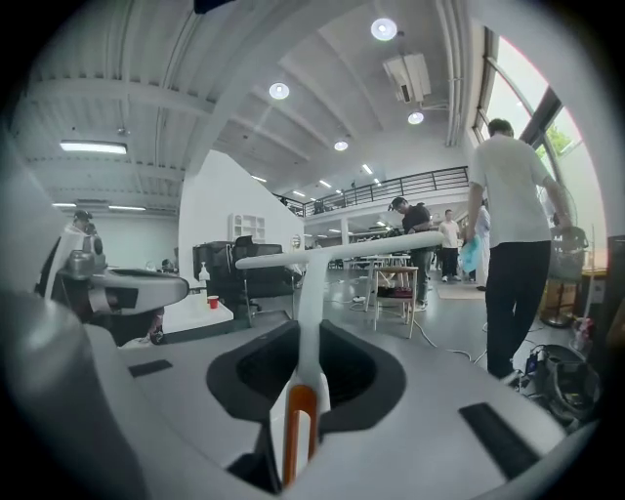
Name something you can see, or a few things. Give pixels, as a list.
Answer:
- orange-inset handle (303,411)
- blade (342,248)

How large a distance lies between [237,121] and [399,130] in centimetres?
640.7

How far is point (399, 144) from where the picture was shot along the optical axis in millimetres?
4598

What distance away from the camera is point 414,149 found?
430.1 centimetres

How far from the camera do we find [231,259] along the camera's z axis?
2.346 metres

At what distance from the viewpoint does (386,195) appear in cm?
539.7

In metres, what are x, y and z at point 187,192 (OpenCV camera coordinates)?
(-2.326, -1.036, 2.178)

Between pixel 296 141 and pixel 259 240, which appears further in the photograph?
pixel 296 141

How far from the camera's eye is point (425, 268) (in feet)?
5.272

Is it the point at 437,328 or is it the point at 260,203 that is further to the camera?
the point at 260,203

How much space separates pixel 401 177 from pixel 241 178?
5.588m

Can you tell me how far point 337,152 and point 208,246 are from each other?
693.3 cm

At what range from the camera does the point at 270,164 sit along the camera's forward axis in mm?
7410

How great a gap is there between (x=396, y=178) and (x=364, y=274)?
3892 millimetres

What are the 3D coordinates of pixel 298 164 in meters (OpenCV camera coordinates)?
(-0.805, -4.734, 7.667)

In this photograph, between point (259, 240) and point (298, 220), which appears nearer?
point (259, 240)

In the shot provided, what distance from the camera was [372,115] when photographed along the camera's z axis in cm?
426.1

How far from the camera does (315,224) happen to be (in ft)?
24.091
